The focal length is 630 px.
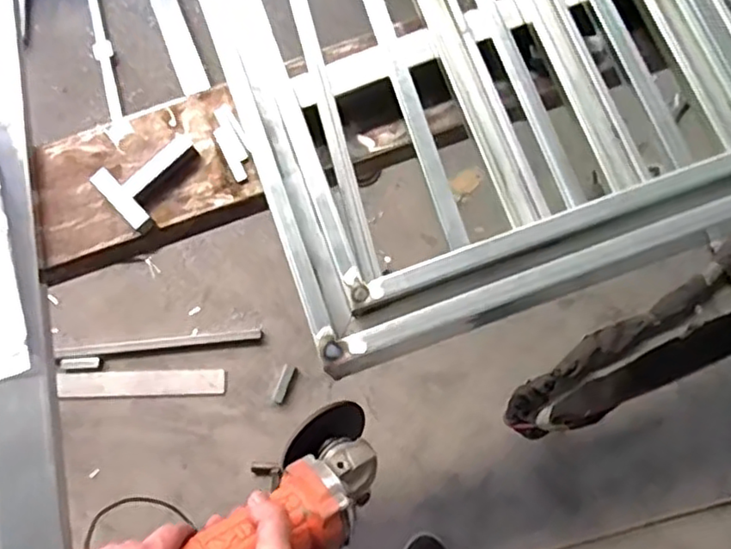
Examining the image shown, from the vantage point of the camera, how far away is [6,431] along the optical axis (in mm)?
629

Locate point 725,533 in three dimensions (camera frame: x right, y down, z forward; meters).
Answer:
(0.667, 0.479, 1.172)

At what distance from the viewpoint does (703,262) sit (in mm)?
1282

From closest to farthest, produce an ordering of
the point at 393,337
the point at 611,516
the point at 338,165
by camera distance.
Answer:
the point at 393,337, the point at 338,165, the point at 611,516

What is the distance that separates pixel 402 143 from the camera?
2.289 ft

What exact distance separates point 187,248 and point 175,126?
2.237 feet

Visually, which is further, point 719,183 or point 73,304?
point 73,304

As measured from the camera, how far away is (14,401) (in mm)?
622

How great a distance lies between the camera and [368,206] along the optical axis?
1377 millimetres

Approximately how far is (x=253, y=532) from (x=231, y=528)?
18 mm

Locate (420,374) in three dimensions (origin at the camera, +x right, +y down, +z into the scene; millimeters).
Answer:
(114, 206, 1300)

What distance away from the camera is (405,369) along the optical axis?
1.306 metres

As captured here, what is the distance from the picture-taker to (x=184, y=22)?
1.525 m

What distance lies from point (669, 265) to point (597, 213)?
2.736 feet

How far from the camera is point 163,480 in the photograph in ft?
4.064

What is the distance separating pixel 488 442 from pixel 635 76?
2.598 ft

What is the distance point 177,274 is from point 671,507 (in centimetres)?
108.5

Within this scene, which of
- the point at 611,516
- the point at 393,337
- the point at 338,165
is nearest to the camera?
the point at 393,337

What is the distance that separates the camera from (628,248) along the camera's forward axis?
1.788 feet

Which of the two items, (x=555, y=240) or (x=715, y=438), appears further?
(x=715, y=438)

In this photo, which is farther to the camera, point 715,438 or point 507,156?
point 715,438

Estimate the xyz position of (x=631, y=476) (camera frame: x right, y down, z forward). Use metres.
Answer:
(0.514, 0.389, 1.221)

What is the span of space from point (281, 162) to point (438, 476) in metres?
0.833
